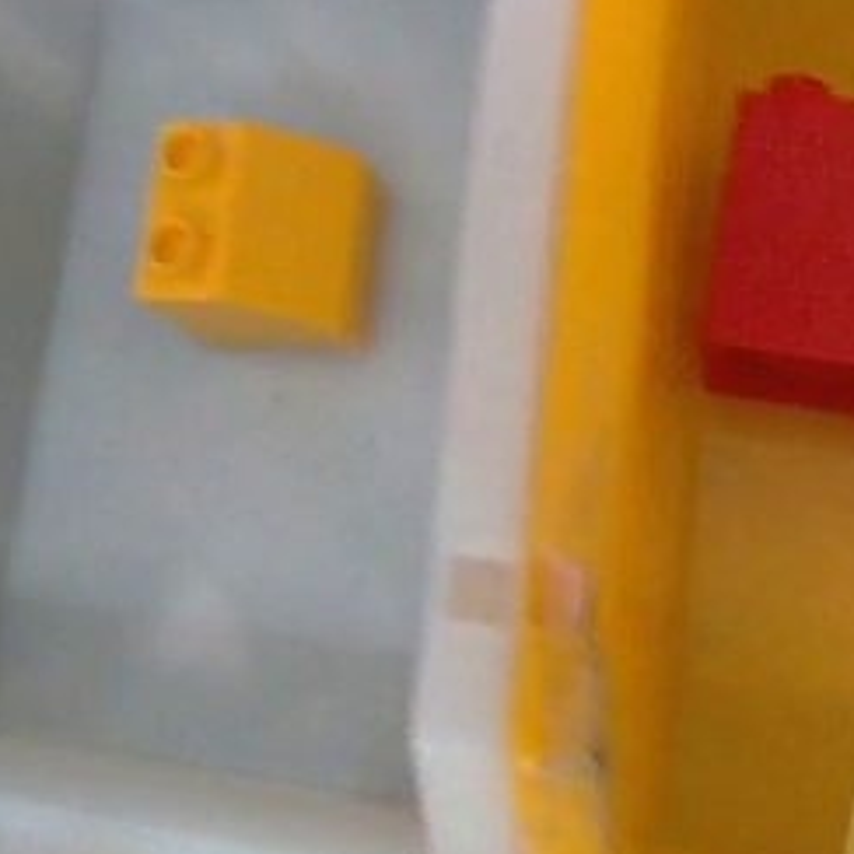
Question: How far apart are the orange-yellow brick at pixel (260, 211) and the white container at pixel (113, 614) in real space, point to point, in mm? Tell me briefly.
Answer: ~78 millimeters

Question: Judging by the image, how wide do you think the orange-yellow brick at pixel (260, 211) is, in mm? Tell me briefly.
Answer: I'd put it at 39 millimeters.

